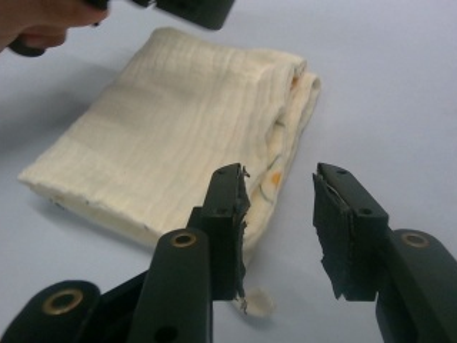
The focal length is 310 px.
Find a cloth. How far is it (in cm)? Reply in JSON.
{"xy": [179, 120], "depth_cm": 20.8}
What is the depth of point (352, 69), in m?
0.226
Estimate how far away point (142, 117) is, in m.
0.214
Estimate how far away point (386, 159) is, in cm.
17.8
